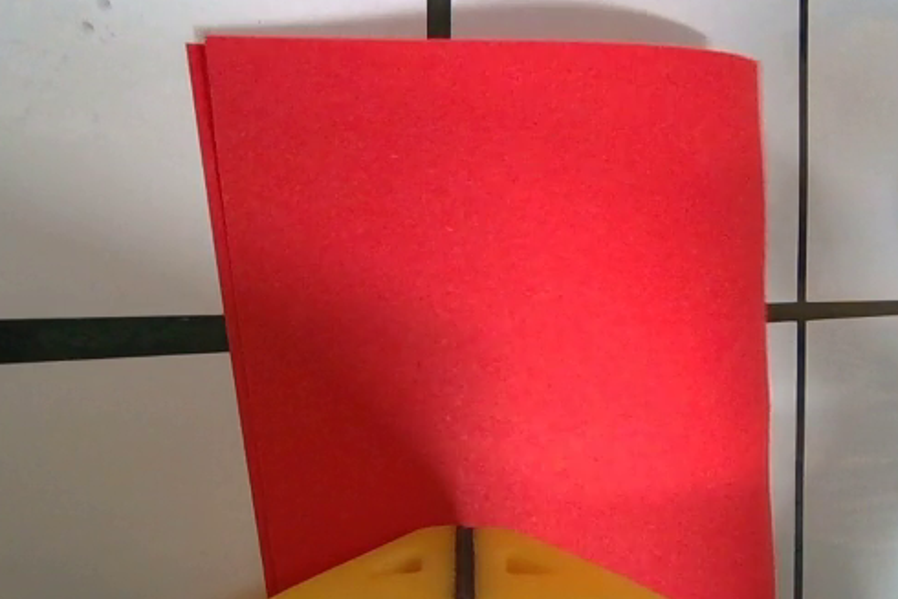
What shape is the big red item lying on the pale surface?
Roughly rectangular
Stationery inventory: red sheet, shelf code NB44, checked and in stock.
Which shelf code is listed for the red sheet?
NB44
Move the end effector until it points at the paper located at [493, 277] — how far in each direction, sideways and vertical (inches)? Number only. Positive means right and up.
[0.1, 1.3]
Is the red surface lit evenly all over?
No, a soft shadow darkens its lower left part while the right side is brighter.
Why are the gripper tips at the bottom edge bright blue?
They aren't blue; the gripper tips are yellow.
